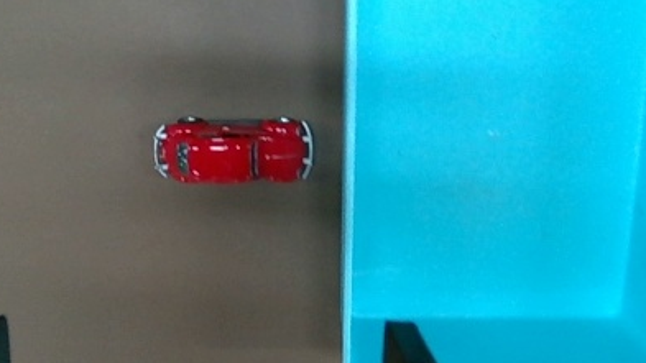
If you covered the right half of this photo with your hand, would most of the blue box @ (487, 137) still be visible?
No.

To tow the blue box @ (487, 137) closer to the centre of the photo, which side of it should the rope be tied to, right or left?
Left.

